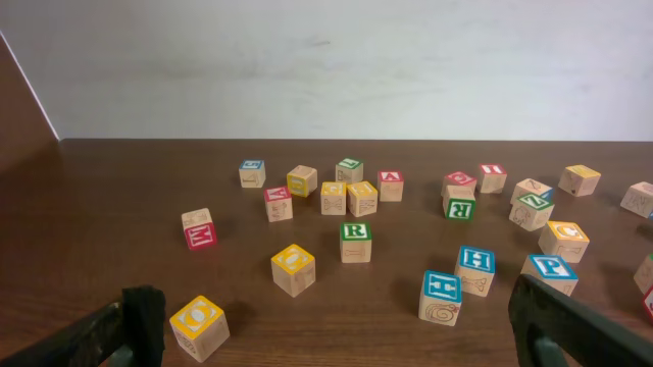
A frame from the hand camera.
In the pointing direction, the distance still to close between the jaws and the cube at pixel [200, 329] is 100 millimeters.
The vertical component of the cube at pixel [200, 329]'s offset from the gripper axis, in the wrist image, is 132 millimeters down.
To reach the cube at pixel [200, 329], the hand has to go left.
